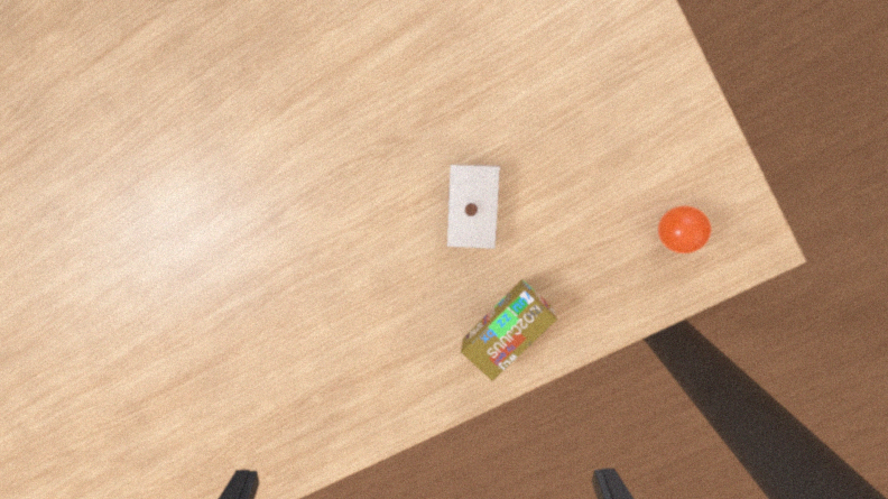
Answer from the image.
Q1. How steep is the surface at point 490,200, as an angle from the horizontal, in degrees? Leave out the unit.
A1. 0

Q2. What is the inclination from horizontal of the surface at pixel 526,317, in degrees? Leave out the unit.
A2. 0

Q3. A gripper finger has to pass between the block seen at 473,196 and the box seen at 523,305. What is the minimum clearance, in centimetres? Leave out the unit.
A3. 4.0

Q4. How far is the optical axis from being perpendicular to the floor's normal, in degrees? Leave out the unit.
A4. 77

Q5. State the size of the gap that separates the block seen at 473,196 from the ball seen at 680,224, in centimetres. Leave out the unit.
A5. 13.5

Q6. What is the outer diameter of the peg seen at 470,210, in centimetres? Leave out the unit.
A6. 1.1

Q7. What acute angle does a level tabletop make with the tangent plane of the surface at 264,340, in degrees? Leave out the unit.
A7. 0

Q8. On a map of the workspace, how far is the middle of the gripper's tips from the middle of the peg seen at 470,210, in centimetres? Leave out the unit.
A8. 2.2

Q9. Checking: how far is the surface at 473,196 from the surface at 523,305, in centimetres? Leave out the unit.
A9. 10.2

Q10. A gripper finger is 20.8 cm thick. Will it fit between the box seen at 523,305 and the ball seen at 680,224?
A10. No.

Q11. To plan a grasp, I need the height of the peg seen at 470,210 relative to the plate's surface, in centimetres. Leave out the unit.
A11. 0.6

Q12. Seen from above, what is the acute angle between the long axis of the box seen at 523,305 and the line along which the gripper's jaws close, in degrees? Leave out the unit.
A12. 48

